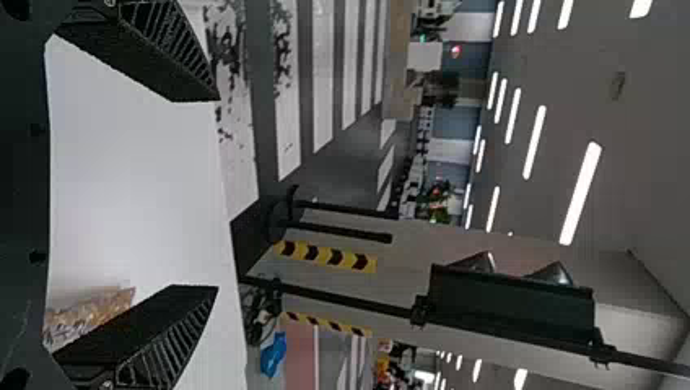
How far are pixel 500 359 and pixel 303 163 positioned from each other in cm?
216.1

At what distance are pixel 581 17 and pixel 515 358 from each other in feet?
14.617

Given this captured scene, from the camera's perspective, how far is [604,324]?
7.248 ft

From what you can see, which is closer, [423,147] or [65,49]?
[65,49]

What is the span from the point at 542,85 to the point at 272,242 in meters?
5.523

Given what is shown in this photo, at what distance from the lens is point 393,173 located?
936.4cm

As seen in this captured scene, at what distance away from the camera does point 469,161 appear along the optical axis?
1416.9 cm

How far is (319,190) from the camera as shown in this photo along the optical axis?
11.951 ft

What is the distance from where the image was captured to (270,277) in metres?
2.758

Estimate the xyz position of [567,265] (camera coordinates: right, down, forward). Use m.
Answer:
(1.630, 0.533, 2.573)

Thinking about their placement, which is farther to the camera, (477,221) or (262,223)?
(477,221)

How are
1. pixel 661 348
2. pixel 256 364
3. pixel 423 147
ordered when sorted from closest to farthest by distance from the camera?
pixel 661 348 < pixel 256 364 < pixel 423 147

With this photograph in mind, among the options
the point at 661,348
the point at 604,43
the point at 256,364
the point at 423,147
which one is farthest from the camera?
the point at 423,147

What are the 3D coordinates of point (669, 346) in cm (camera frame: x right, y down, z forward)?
(198.7, 94.4, 214.9)

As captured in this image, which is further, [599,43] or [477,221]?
[477,221]

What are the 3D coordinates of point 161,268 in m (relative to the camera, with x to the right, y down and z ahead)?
(-0.279, 0.115, 0.535)

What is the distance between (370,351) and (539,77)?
780.2cm

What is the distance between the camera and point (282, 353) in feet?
9.668

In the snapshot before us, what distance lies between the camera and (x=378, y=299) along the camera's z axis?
2634mm

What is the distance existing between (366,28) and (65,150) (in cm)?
472.8

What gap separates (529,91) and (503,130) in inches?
79.24

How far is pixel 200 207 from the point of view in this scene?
0.604 meters

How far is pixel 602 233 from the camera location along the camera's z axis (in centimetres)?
320.5
